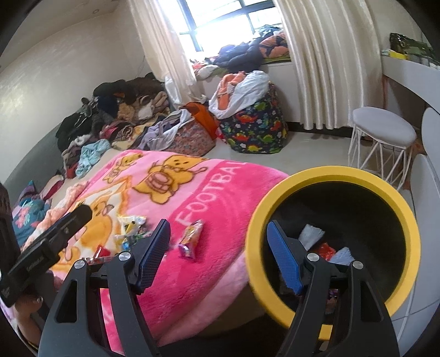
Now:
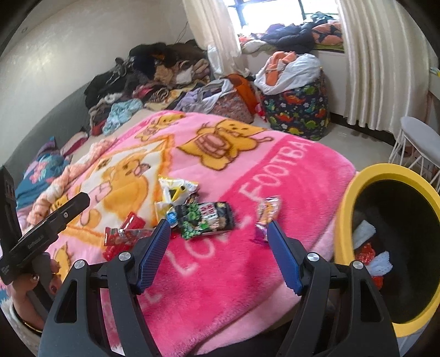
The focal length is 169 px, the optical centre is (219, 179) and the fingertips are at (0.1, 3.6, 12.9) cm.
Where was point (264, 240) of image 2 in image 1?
[187, 256]
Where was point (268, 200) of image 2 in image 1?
[193, 224]
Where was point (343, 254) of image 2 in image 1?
[247, 265]
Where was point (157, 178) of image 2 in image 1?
[116, 217]
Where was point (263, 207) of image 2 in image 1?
[187, 231]
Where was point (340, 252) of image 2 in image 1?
[245, 261]
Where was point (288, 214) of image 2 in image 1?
[211, 233]
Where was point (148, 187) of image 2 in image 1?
[112, 224]
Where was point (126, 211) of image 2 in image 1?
[97, 245]
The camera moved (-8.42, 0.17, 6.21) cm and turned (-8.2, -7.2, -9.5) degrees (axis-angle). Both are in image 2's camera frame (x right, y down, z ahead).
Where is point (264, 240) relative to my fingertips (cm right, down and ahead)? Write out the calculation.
Same point in image 1: (187, 256)
Lens distortion: too large to triangulate
Estimated depth ~ 17.8 cm
Right of the camera ~ 5.2 cm
Down from the camera ~ 6.9 cm
From the fingertips = (right, down, depth) - fingertips = (5.2, 6.9, 17.8) - (0.1, 3.6, 12.9) = (5.1, 3.3, 4.9) cm
If I closed now, would that point be between the fingertips? no
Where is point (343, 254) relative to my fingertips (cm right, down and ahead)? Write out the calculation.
Same point in image 1: (247, 265)
Lens distortion: too large to triangulate
Estimated depth ~ 12.4 cm
Right of the camera ~ 12.6 cm
Down from the camera ~ 7.6 cm
From the fingertips = (right, down, depth) - fingertips = (12.6, 7.6, 12.4) - (0.1, 3.6, 12.9) = (12.5, 4.0, -0.5) cm
If I closed now, would that point be between the fingertips? no
